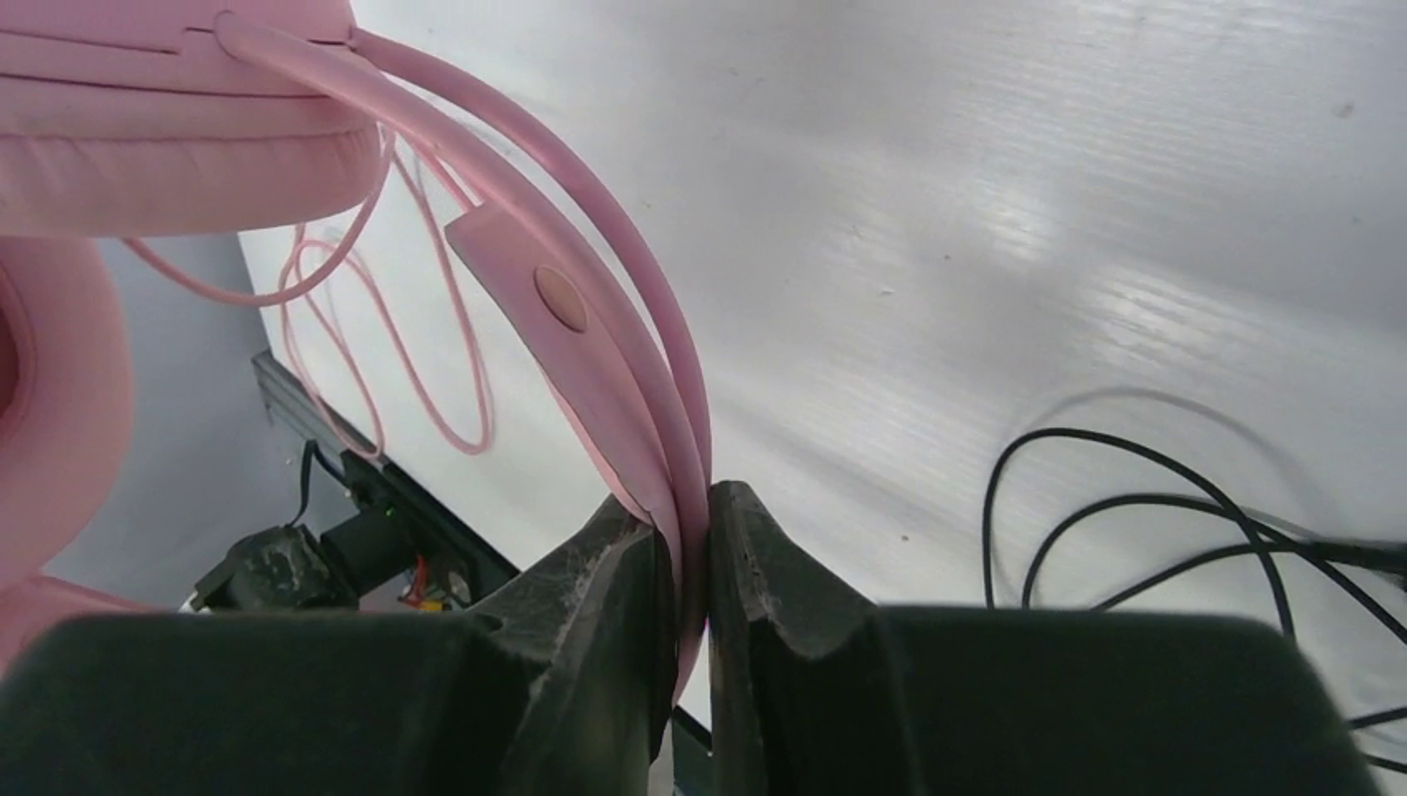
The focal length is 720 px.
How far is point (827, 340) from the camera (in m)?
0.257
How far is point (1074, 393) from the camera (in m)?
0.206
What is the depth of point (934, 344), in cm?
23.0
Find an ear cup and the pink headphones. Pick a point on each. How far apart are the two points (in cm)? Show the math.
Ear cup: pixel (130, 165), depth ~ 9.5 cm
Pink headphones: pixel (208, 115), depth ~ 9.9 cm
Gap in the image plane ~ 1.1 cm
Depth gap = 9.9 - 9.5 = 0.4 cm
Straight-line distance = sqrt(gap in the image plane**2 + depth gap**2) = sqrt(1.1**2 + 0.4**2) = 1.2 cm
